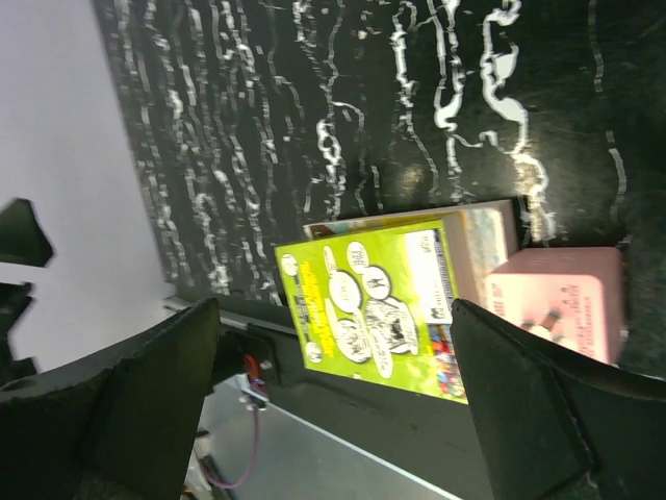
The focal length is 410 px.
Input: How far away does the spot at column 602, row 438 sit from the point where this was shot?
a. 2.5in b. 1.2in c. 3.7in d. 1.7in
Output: a
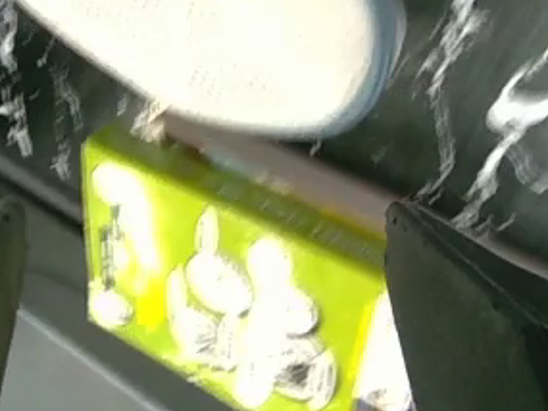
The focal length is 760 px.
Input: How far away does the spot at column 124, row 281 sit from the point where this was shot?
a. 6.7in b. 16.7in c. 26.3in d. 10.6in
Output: b
